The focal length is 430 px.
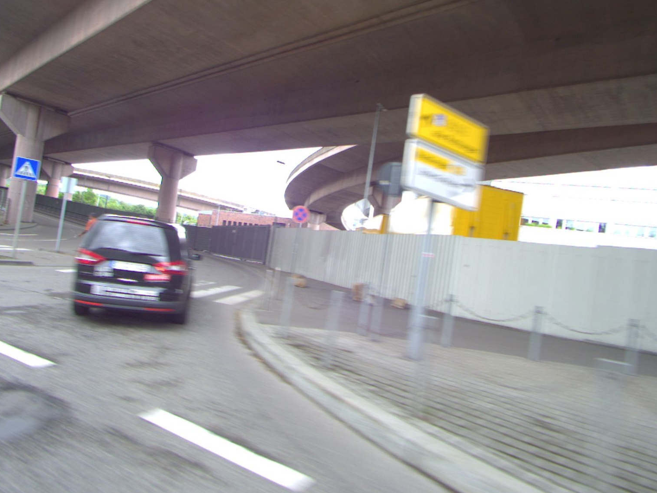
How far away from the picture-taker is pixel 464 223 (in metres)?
15.5

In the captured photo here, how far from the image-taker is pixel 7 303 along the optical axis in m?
6.80

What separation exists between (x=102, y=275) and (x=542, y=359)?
7.38m

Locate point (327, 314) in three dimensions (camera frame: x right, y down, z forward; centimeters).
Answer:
(-5, 161, 1048)

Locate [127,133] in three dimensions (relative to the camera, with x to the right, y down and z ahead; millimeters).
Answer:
(-23583, -12692, 48931)

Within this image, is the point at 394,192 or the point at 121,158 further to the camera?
the point at 121,158

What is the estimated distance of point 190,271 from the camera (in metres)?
7.12

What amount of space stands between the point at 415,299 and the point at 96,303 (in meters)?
11.6

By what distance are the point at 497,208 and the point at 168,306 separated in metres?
12.8

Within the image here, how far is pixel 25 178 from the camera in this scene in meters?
12.1

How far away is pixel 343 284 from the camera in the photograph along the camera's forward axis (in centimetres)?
1938

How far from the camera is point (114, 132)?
168ft

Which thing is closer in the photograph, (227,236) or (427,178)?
(427,178)

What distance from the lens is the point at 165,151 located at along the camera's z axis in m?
44.9

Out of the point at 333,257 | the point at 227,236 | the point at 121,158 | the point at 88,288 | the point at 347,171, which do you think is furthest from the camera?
the point at 121,158

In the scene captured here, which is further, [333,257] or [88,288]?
[333,257]

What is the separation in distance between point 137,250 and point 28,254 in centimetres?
1076

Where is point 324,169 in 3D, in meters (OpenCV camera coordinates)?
(-0.60, -9.27, 53.66)

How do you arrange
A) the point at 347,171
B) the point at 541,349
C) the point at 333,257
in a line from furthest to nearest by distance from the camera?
the point at 347,171 > the point at 333,257 > the point at 541,349

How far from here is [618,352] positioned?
10.5m

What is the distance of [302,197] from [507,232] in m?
61.3

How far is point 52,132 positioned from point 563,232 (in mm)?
55619

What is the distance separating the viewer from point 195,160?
47816mm
